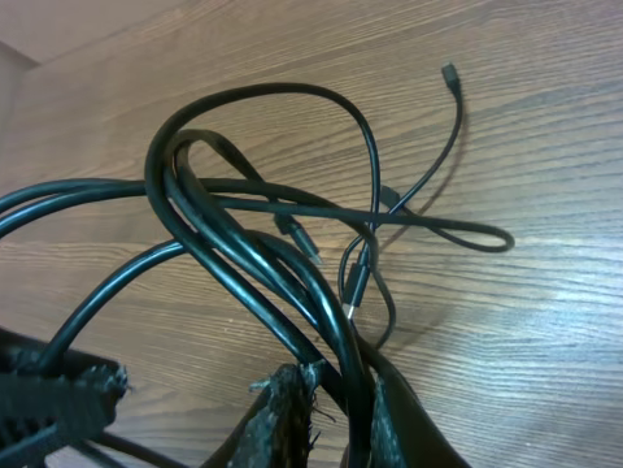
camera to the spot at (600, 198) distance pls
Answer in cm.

around 27.9 cm

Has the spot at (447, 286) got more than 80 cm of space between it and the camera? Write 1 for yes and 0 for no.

0

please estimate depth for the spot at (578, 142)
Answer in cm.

around 29.5 cm

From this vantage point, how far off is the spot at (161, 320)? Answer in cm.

around 49.6 cm

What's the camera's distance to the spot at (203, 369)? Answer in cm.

around 44.2 cm

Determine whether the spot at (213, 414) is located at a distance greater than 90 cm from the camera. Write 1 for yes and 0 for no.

0

